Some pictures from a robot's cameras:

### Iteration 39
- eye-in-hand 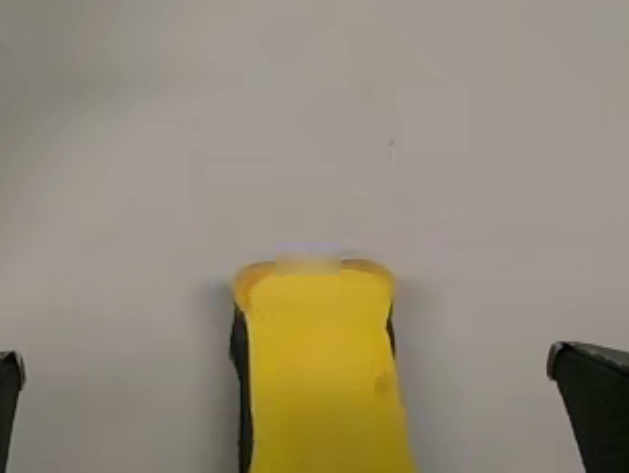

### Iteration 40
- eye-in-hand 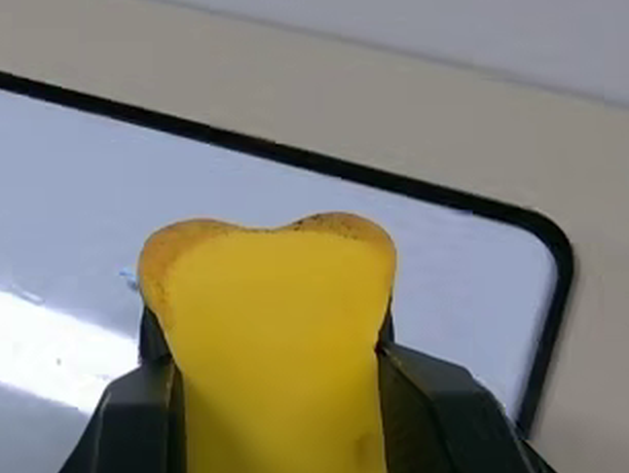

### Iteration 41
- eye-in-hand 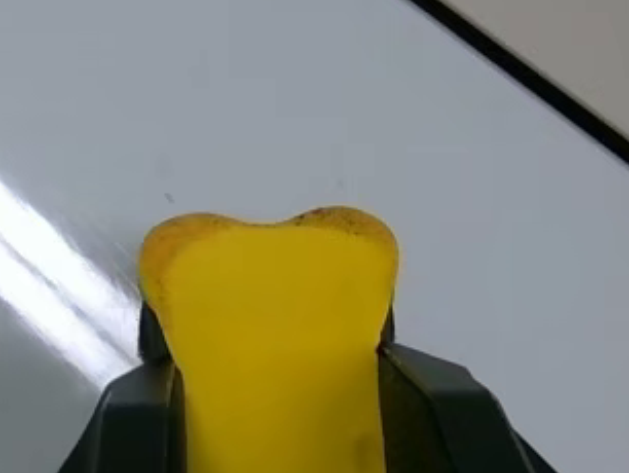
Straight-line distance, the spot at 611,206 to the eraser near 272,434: 0.092 m.
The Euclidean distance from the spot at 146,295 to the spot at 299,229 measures 0.021 m.
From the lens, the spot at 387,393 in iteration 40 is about 0.097 m away.
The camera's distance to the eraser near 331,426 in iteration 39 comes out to 0.163 m.
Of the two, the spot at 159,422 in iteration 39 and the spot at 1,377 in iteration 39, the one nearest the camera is the spot at 1,377 in iteration 39.
